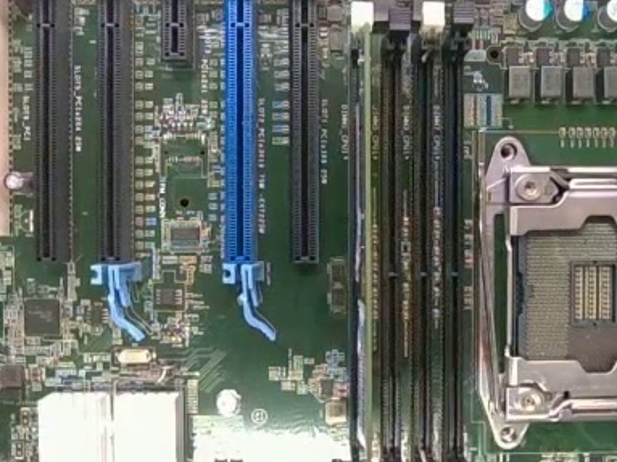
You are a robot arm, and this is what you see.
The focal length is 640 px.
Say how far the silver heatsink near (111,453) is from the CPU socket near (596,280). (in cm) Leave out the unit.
16.7

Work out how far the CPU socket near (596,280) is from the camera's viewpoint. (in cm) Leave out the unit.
20.5

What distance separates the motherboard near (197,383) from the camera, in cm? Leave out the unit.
21.1

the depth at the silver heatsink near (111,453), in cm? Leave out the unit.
20.2

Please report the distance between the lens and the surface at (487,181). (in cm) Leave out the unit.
20.8

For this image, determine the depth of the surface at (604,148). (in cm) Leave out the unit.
20.8

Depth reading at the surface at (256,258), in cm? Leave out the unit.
21.0

